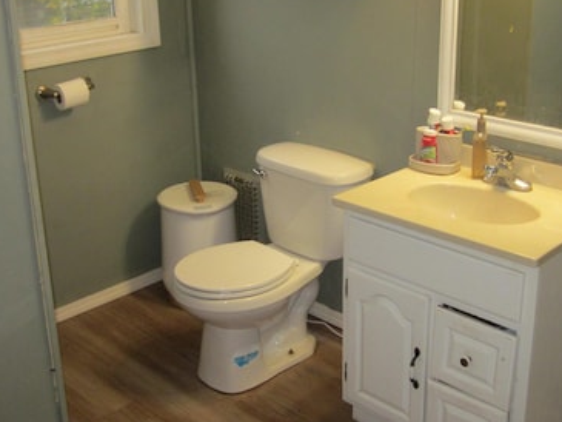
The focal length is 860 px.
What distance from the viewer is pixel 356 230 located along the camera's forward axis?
8.04ft

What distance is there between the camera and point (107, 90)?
10.8 ft

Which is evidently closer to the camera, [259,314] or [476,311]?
[476,311]

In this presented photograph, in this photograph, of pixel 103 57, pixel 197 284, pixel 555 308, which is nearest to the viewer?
pixel 555 308

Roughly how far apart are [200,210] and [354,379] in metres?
0.99

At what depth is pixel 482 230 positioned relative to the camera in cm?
220

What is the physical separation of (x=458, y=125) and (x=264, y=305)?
0.84 meters

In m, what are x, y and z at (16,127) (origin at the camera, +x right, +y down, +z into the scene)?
(-0.64, -0.20, 2.07)

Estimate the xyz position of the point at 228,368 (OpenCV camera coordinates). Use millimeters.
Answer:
(-176, 529, 2898)

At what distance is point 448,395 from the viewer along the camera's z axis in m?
2.36

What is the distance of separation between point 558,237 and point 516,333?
261 mm

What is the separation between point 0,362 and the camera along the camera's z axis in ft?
7.24

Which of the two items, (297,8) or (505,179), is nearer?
(505,179)

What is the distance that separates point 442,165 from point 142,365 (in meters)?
1.31

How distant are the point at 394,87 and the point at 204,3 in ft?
3.25

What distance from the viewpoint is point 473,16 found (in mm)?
2515

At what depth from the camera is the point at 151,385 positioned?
297 cm

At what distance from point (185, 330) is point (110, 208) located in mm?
582

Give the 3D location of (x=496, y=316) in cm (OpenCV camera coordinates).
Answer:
(55, 27, 218)

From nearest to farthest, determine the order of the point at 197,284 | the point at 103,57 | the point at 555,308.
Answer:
the point at 555,308, the point at 197,284, the point at 103,57

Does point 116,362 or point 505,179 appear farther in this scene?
point 116,362

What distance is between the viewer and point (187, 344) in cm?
322

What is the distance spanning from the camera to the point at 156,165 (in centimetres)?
355
